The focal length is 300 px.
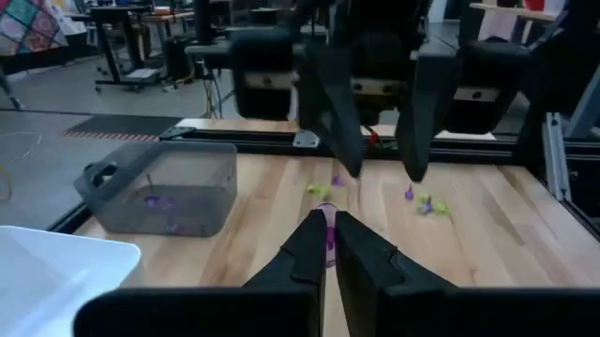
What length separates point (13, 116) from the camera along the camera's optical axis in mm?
3185

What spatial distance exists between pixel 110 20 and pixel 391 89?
452.7 cm

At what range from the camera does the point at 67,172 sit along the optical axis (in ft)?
7.256

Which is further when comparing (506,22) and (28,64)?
(28,64)

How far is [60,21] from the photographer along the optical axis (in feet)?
15.014

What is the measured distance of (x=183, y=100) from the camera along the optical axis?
357.4cm

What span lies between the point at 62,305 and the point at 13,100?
14.424 ft

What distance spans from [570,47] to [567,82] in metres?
0.056

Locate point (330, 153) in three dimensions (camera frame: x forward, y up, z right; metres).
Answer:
(0.603, 0.034, 0.055)

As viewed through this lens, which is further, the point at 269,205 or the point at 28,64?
the point at 28,64

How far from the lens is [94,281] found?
1.092 feet

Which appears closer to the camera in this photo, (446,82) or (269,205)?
(446,82)

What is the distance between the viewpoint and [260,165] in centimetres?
58.6

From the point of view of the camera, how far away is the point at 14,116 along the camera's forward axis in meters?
3.185

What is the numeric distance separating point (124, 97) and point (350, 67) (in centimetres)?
424.3

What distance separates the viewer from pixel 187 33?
4322 millimetres

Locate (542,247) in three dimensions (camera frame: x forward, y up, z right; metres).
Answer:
(0.390, -0.099, 0.312)

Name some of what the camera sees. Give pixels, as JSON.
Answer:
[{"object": "small purple trinket", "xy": [329, 230]}]
